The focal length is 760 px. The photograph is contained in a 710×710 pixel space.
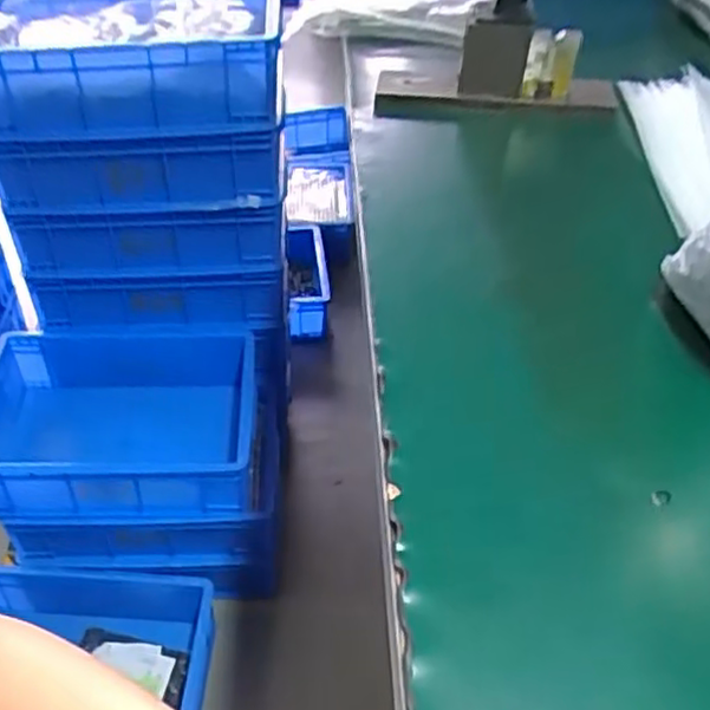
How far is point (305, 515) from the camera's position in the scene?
130.4 cm

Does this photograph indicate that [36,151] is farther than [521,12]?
Yes

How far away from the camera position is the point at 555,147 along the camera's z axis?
72.2 cm

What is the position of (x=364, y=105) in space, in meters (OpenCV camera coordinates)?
(0.001, -0.218, 0.753)

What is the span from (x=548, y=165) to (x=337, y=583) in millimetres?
752

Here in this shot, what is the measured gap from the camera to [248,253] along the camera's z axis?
1155mm

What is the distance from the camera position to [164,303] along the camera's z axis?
46.34 inches

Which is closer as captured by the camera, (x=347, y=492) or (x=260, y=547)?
(x=260, y=547)

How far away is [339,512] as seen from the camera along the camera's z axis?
1309 millimetres

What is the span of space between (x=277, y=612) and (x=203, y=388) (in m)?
0.392

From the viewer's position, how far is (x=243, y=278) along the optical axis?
1180mm

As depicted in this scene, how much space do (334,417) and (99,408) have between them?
1.530 ft

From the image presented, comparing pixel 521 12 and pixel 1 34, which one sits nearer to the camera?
pixel 521 12

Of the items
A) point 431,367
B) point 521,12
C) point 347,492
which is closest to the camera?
point 431,367

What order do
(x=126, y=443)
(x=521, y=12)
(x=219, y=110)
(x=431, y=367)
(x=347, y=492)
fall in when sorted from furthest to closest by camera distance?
(x=347, y=492), (x=126, y=443), (x=219, y=110), (x=521, y=12), (x=431, y=367)

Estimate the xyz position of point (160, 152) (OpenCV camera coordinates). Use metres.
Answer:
(-0.266, -0.259, 1.049)

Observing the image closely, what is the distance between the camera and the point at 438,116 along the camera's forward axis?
744mm

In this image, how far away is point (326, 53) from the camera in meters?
2.208

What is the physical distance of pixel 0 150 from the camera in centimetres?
104.2

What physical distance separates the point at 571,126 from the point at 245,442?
548mm

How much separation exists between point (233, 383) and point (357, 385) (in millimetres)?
374

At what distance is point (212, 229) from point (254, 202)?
0.244ft

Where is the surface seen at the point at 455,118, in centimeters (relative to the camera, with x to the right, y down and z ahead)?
(8.1, -20.1, 74.7)
